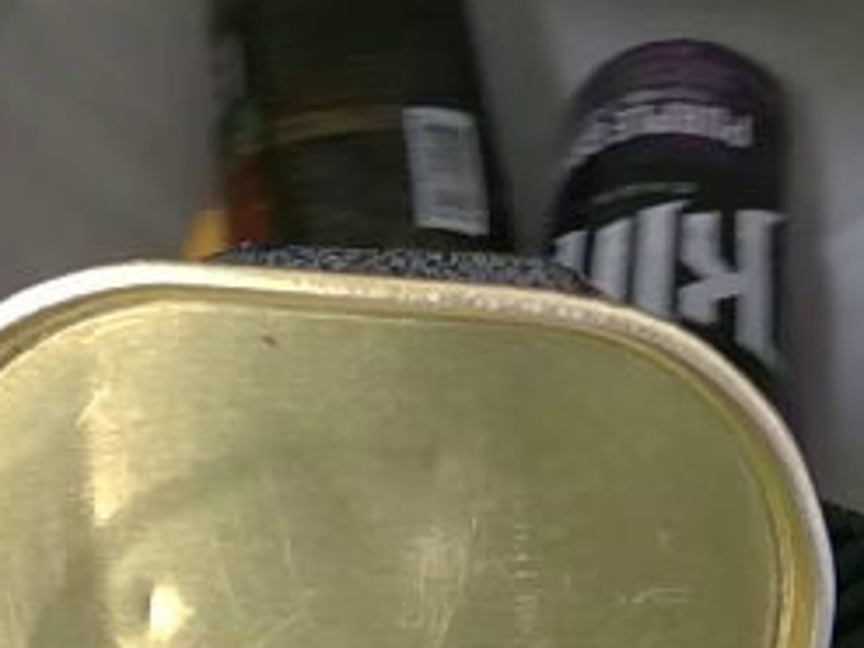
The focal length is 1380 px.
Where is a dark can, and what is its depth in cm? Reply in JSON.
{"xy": [355, 120], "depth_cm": 29.3}
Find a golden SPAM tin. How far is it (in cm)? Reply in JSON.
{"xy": [344, 635], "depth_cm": 8.1}
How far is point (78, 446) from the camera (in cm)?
7.8
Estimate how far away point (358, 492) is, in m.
0.079
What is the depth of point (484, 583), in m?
0.080
